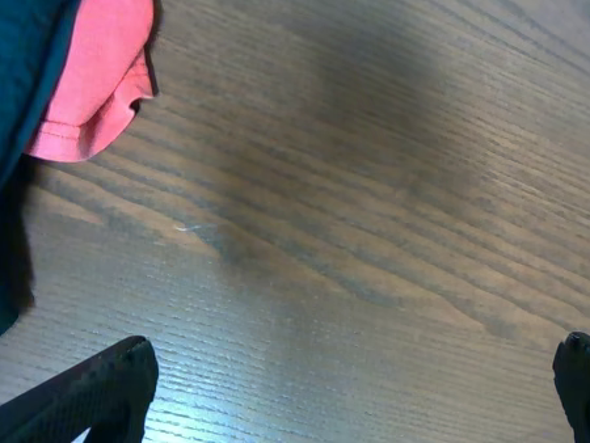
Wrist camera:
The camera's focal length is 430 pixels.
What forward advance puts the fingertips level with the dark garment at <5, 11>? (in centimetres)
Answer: 12.3 centimetres
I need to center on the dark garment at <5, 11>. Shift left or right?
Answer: Left
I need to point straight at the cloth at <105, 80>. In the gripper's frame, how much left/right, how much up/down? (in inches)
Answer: Left by 4.9 inches / up by 1.5 inches
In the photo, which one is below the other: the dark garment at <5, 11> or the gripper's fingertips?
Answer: The gripper's fingertips
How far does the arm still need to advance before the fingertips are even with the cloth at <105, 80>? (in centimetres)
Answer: 14.3 centimetres
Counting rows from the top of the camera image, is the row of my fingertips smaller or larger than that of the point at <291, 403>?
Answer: Smaller
